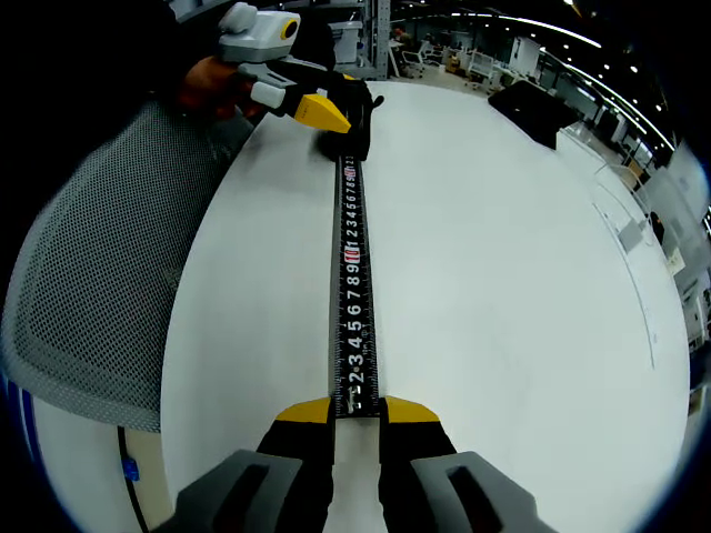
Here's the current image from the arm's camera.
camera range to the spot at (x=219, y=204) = 0.20 m
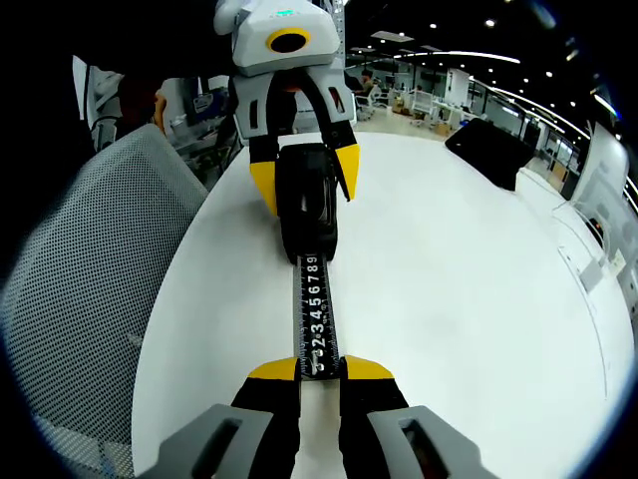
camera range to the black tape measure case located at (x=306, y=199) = 0.16 m
